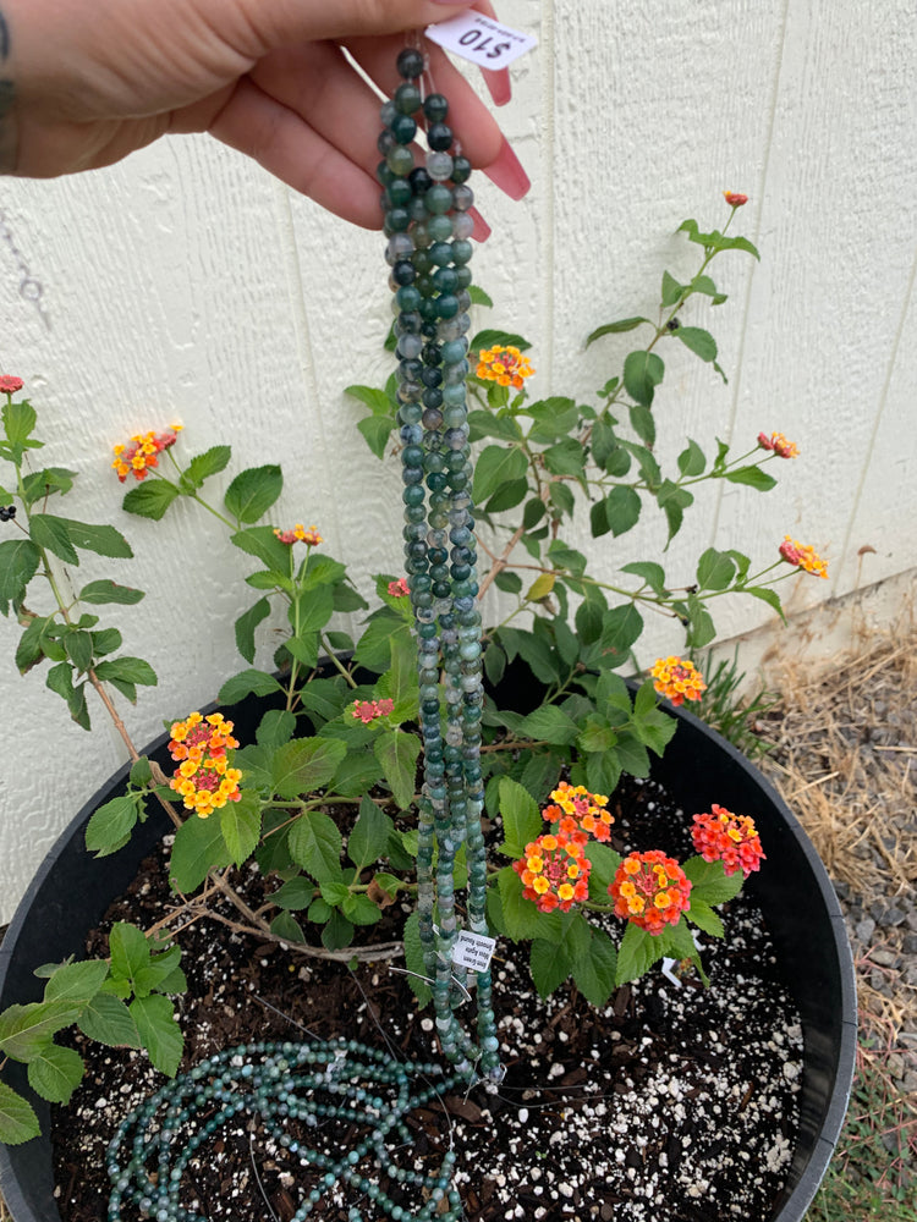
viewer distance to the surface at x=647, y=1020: 57.5 centimeters
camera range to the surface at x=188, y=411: 57.9 centimeters
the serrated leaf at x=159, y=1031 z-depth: 48.6 centimeters
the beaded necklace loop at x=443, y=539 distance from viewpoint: 40.7 centimeters
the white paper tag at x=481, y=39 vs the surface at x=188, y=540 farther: the surface at x=188, y=540
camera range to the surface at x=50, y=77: 37.4 centimeters
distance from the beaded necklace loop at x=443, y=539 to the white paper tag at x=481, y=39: 15.2 centimeters
